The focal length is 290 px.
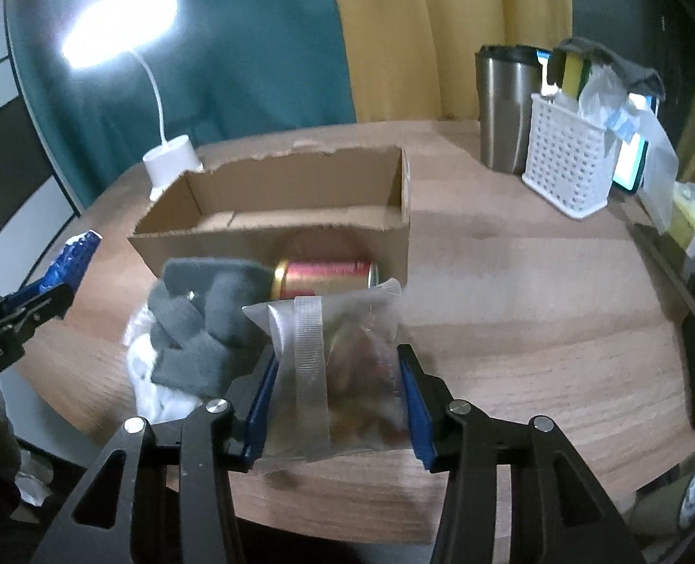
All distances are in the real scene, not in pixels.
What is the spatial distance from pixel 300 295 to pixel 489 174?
0.298m

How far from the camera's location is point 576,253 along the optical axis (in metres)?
0.220

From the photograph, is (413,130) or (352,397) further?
(413,130)

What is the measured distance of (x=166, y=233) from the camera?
20.3 centimetres

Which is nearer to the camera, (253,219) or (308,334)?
(308,334)

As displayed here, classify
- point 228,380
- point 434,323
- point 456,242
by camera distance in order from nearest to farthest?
1. point 228,380
2. point 434,323
3. point 456,242

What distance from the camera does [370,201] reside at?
29.2 cm

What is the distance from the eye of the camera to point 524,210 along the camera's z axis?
27.0 centimetres

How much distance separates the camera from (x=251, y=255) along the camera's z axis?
211mm

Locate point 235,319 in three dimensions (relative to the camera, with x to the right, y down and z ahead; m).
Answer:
(-0.067, 0.023, 0.166)

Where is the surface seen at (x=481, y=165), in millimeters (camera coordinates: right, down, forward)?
(181, -155, 342)

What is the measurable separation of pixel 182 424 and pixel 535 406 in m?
0.192

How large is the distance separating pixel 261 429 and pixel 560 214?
34.1cm

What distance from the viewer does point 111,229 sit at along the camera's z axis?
1.220 feet

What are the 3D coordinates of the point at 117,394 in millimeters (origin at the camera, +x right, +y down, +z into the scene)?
(-202, 102, 185)

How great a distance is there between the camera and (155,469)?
54 mm

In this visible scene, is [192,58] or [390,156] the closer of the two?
[390,156]

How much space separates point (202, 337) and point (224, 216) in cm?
19.6

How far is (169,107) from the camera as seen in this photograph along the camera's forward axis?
1.514ft

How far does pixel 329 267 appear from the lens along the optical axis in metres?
0.179

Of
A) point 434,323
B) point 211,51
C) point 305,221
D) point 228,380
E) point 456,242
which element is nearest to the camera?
point 228,380

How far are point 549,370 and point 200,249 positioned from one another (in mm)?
279

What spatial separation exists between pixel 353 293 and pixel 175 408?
0.137 metres
